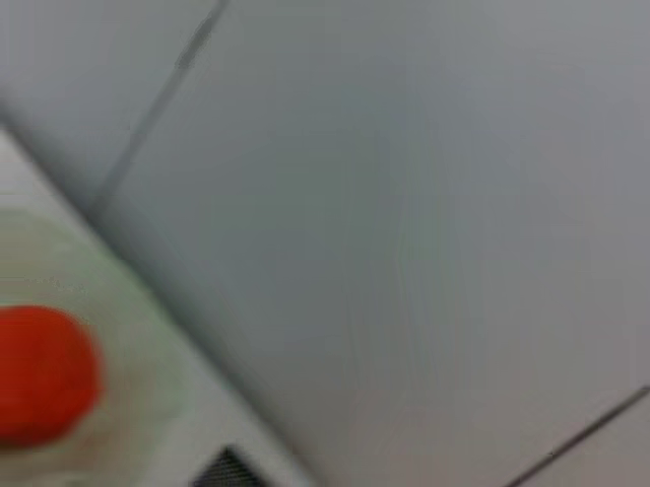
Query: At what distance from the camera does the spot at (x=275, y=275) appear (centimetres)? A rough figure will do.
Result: 51 cm
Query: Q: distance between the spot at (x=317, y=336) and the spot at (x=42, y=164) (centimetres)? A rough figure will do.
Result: 32 cm
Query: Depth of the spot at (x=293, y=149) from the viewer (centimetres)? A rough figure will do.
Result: 48 cm
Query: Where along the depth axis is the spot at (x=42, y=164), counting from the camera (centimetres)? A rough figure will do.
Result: 59 cm
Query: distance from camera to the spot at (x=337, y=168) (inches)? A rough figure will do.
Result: 18 in
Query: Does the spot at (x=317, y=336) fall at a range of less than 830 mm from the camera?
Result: yes
